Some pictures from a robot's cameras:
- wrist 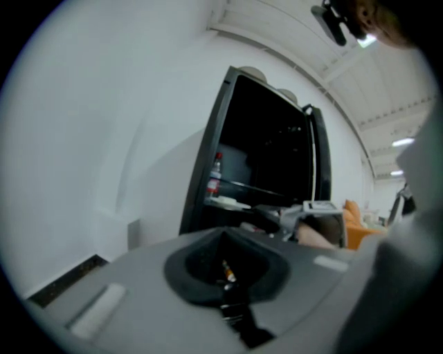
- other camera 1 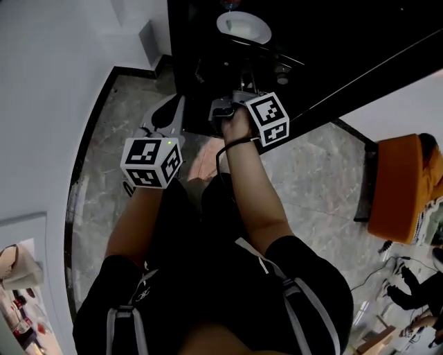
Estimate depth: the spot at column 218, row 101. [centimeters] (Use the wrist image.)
21.6

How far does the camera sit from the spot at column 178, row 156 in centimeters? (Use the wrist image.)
53.7

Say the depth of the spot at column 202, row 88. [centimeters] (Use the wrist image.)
58.9

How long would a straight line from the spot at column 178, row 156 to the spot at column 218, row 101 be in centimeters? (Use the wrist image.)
40.2

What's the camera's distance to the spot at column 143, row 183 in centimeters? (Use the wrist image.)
48.0

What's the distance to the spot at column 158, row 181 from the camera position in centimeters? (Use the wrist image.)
50.4

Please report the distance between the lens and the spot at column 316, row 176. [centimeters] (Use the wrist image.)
27.9

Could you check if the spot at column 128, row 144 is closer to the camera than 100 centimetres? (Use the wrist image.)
yes

